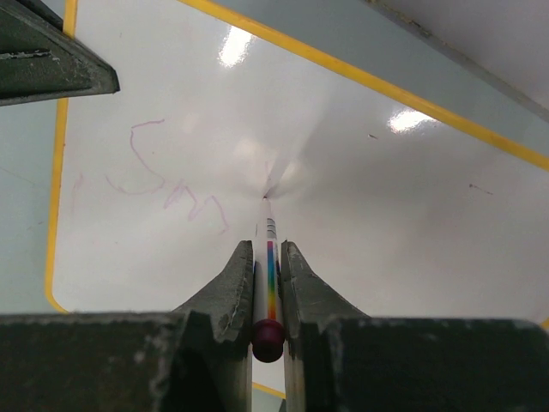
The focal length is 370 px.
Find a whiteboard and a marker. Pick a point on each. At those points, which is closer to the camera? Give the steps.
Whiteboard: at (435, 227), depth: about 22.6 cm
Marker: at (268, 334), depth: about 9.0 cm
Comparison: 9.0 < 22.6
Closer to the camera: marker
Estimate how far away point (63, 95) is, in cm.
20.2
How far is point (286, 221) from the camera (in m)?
0.24
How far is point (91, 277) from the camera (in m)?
0.29
